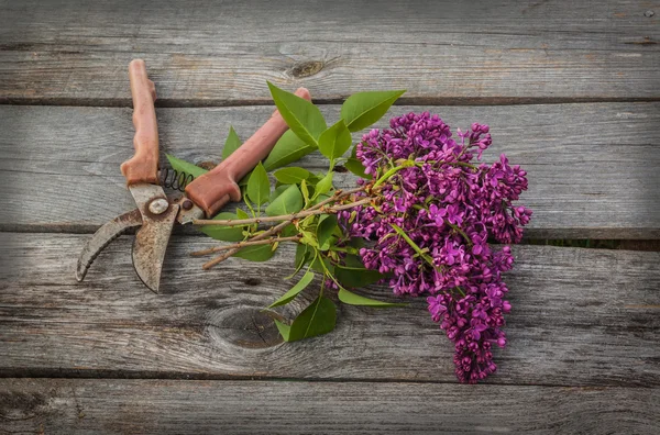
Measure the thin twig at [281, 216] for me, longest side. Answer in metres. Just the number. 0.121
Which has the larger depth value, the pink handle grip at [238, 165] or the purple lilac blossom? pink handle grip
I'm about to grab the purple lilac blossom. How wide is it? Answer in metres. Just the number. 0.115
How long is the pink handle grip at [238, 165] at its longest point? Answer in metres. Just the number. 0.121
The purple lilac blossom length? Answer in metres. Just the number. 0.180
